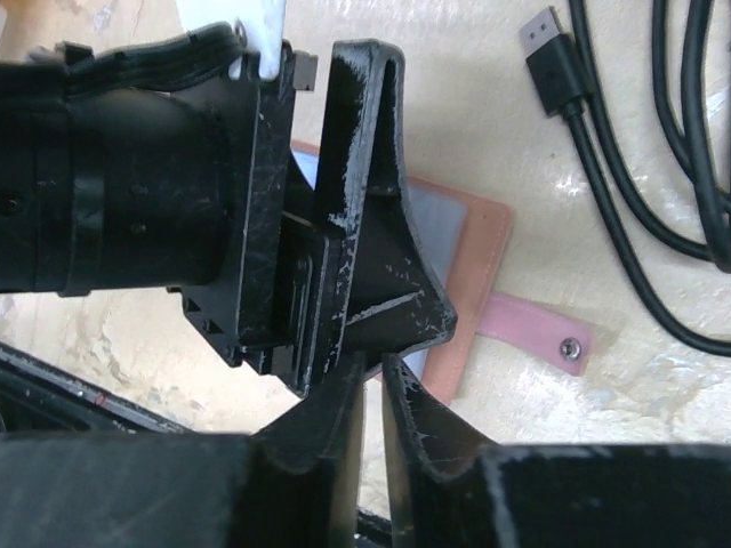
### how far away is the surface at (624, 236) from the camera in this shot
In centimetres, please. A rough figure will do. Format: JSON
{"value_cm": 20}

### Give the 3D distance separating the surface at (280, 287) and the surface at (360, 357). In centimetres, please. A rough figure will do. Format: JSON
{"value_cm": 3}

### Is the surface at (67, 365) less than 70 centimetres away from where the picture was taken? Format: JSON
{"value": true}

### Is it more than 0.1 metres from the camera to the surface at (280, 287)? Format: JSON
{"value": true}

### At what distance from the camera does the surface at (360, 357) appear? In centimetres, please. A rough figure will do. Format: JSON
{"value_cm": 14}

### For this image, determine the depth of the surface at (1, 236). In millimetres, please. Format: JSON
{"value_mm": 110}

